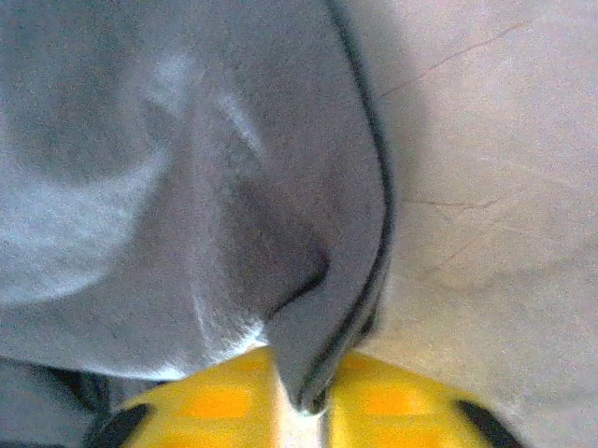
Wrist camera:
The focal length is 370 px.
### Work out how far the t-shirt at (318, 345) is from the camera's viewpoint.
8.7 centimetres.

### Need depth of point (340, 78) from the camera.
7.7 centimetres.

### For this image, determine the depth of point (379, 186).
8.0 centimetres.

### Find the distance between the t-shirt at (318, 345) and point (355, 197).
3.6 centimetres.

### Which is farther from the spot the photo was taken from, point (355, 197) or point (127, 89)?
Point (127, 89).

